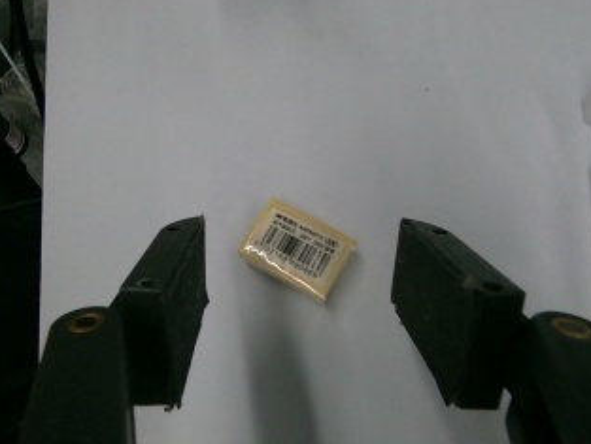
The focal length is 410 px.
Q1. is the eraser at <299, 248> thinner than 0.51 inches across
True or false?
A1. False.

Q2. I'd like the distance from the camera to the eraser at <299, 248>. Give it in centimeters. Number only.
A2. 13.2

